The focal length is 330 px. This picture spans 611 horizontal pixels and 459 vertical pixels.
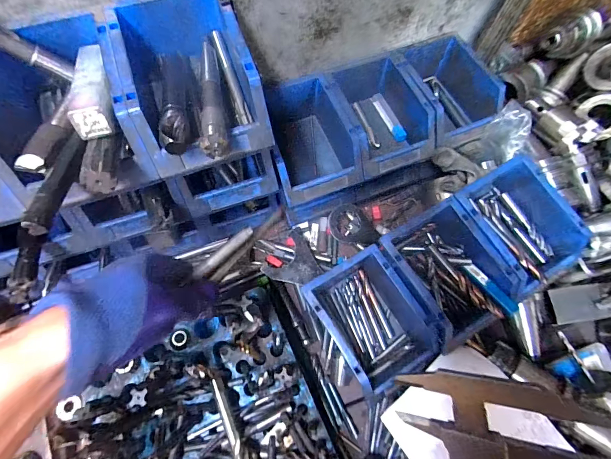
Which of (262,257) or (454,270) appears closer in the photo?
(454,270)

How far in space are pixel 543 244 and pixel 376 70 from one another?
1.047ft

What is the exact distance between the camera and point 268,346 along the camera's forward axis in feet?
1.292

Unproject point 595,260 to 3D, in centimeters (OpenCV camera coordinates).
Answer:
(39.4, 4.2, 44.6)

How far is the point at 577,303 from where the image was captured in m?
0.433

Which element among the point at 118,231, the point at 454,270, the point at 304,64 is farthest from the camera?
the point at 304,64

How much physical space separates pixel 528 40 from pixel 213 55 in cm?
47.4

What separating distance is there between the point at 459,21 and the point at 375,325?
1.416 ft

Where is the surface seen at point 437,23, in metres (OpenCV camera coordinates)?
(0.181, -0.281, 0.449)

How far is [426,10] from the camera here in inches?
16.66

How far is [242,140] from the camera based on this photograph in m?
0.291

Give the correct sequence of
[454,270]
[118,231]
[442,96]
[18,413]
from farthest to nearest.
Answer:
[442,96] > [454,270] > [118,231] > [18,413]

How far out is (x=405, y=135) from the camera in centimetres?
46.9

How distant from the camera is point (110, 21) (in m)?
0.281

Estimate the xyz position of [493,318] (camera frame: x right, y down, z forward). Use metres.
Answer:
(0.216, 0.102, 0.376)

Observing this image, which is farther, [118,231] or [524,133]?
[524,133]

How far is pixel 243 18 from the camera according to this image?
346 millimetres

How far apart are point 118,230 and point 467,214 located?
393 mm

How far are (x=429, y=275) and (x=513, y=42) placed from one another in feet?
1.293

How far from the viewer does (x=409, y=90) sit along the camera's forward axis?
0.435 metres

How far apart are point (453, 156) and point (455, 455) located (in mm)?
364

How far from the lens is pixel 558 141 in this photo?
0.445 metres

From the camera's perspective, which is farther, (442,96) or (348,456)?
(442,96)
